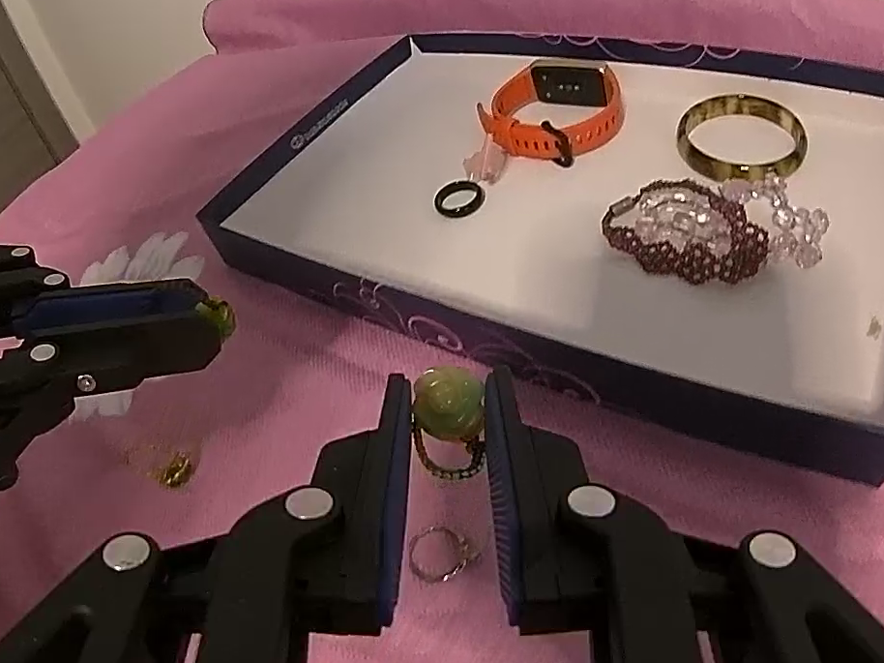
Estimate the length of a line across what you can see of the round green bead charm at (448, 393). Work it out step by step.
Real size ≈ 1.6 cm
Endpoints: (448, 366), (448, 440)
Apparent size = 440 - 366 = 74 px
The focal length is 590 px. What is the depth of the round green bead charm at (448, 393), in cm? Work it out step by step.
Depth = focal length × real size / apparent size = 590 × 1.6 / 74 = 12.8 cm
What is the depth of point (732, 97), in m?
0.26
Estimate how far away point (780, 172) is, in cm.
22.0
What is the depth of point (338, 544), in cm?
7.4
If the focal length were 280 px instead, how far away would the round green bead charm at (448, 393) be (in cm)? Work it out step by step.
Depth = focal length × real size / apparent size = 280 × 1.6 / 74 = 6.1 cm
